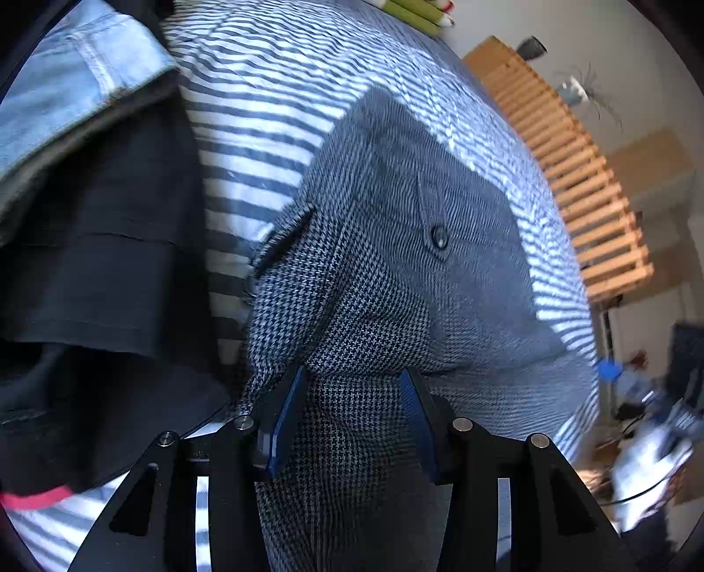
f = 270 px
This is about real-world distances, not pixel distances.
Between the spot at 366,328 and the spot at 360,396, how far is it? Answer in a sentence.
The segment joining the spot at 360,396 and the spot at 366,328 has a length of 3.2 cm.
Nearer to camera: the spot at 403,319, or the spot at 317,428? Answer in a sentence.
Of the spot at 403,319 and the spot at 317,428, the lower depth value goes to the spot at 317,428.
Compute the depth of the spot at 572,192 in camera coordinates. Answer in a sentence.
In this image, the depth of the spot at 572,192 is roughly 65.3 cm.
What's the as-the-crow-flies distance from the spot at 403,319 to the spot at 572,192? Answer in a sentence.
From the spot at 403,319 to the spot at 572,192 it is 97.5 cm.
The spot at 317,428 to the spot at 282,236, how far? Answer in a sentence.
The spot at 317,428 and the spot at 282,236 are 8.3 cm apart.
